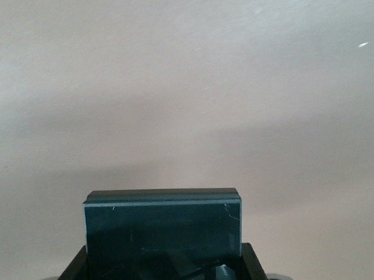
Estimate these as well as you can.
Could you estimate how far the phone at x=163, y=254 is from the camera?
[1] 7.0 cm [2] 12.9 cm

[2]

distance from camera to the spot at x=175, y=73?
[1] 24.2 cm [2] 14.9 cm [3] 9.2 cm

[1]

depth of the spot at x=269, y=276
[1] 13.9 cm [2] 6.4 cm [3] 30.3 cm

[3]

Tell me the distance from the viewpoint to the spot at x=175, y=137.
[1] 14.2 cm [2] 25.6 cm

[2]

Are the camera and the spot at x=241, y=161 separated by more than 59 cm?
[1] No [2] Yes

[1]

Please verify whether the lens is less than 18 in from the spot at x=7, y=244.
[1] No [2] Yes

[2]

